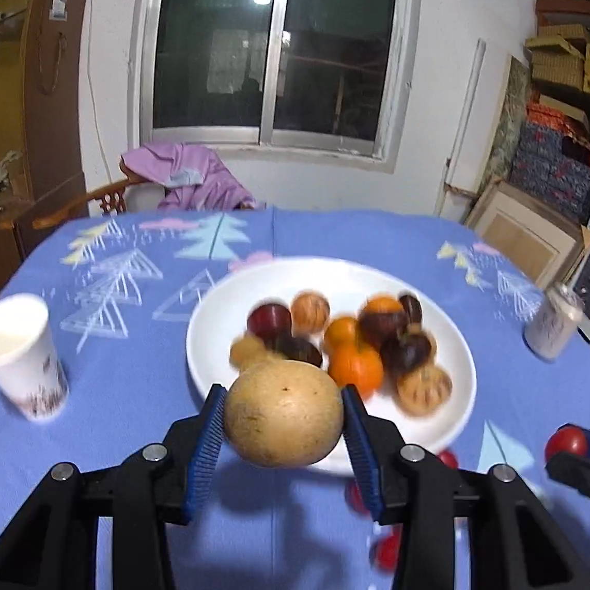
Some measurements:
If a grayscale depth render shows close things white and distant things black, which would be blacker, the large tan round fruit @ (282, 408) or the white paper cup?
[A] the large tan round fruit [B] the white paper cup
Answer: B
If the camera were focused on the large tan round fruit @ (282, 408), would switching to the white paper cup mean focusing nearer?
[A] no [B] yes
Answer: A
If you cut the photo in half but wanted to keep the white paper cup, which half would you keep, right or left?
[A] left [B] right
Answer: A
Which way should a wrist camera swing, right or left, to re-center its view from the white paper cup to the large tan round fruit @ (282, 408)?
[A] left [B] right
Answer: B
